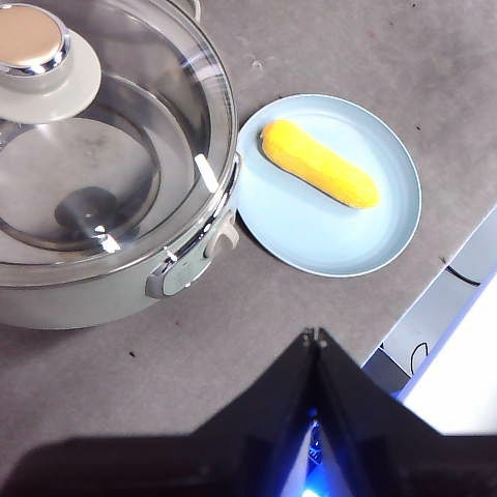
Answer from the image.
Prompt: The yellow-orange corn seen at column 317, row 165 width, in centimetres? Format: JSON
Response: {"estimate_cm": 4.0}

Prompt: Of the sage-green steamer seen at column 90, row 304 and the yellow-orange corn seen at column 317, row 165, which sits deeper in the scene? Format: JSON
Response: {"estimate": "yellow-orange corn"}

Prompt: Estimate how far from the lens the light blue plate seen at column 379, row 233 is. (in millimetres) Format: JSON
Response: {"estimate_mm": 481}

